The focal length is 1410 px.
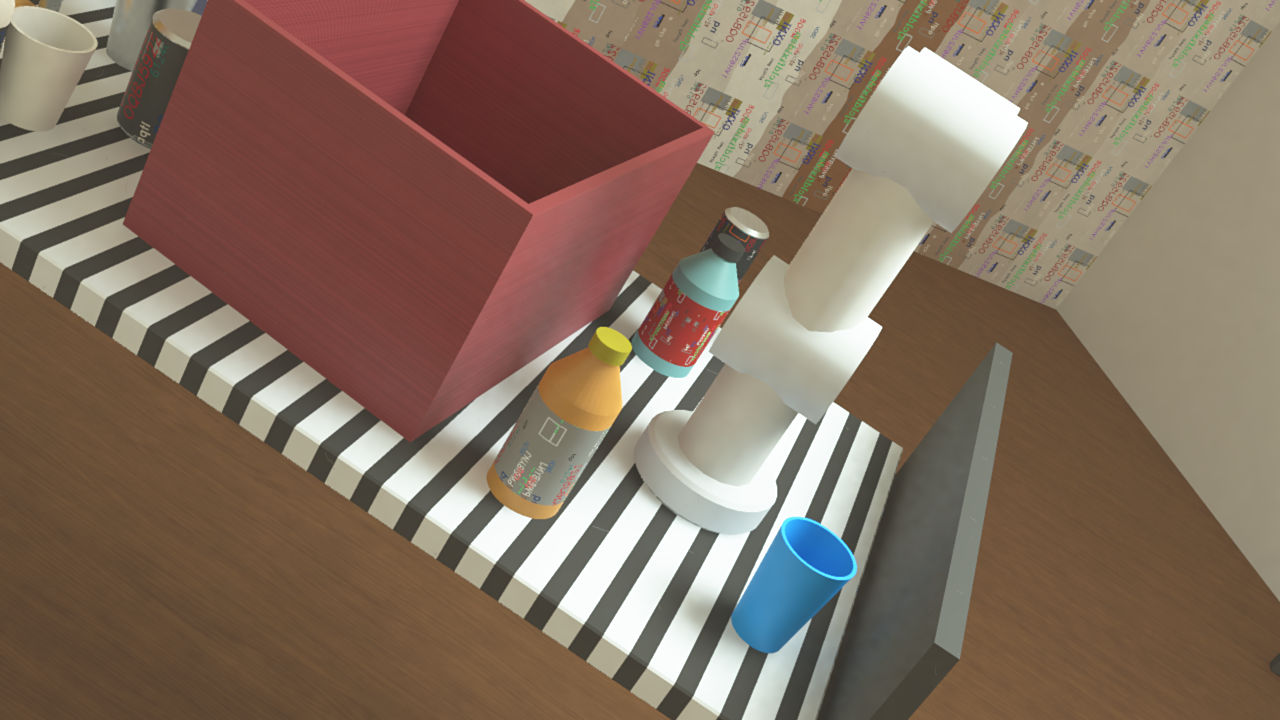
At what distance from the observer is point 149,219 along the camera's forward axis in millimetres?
1129

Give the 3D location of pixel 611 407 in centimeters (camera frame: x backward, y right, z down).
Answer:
(-105.7, -2.1, 3.6)

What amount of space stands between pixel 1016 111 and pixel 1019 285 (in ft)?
12.551

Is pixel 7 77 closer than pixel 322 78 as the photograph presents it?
No

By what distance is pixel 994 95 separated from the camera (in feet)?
4.375

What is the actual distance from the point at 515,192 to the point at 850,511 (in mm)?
466

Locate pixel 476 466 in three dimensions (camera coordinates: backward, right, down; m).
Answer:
(-1.116, -0.130, 0.084)

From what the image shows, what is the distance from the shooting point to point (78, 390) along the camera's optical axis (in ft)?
7.238

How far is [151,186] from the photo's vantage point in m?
1.119

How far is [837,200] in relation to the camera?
111.0 centimetres

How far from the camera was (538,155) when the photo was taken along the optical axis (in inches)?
55.85

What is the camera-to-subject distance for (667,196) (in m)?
1.349

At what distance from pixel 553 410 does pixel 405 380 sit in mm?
122

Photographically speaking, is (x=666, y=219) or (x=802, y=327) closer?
(x=802, y=327)

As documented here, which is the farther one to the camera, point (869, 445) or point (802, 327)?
point (869, 445)

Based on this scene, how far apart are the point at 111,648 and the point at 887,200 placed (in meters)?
1.270

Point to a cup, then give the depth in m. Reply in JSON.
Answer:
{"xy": [41, 67], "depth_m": 1.146}

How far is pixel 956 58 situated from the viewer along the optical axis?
4428 mm
